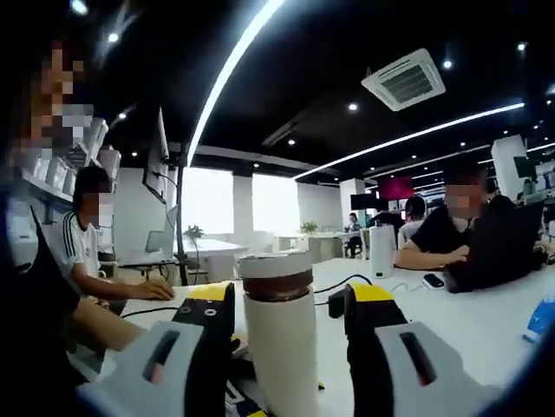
farthest of pixel (301,190) and pixel (401,134)	Pixel (301,190).
depth of pixel (314,124)	3.44 m.
pixel (358,245) depth value	4.10 m.
farther from camera (pixel (230,104) vs pixel (264,221))	Pixel (264,221).
pixel (356,135) range from camera	3.74 m.
3D distance between pixel (401,134) and pixel (301,190)	3.83 m.
